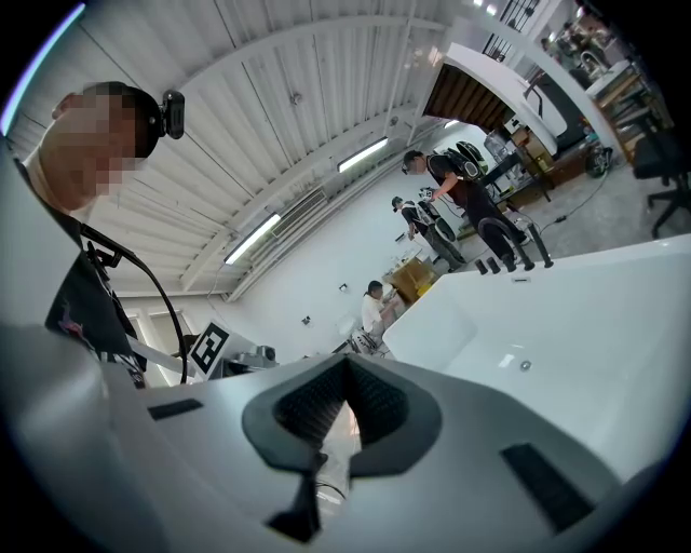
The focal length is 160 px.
Taking depth into account, point <349, 165> and point <287, 126> are 1.15 metres apart.
The Euclidean distance from point <202, 314> to point <458, 338> measures 3.47 metres.
Relative to the camera, point <462, 227> sits at a depth of 3.05 metres.
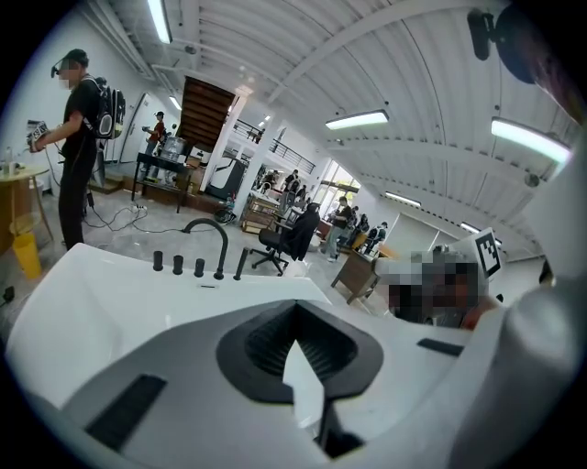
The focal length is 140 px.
Taking depth into account, point <264, 272> and point <325, 254> are 2.02 metres apart.
The Euclidean distance from point <326, 135> to point <266, 268> measures 3.09 metres.
Relative to the camera, point <233, 304> sits at a depth of 0.59 metres.
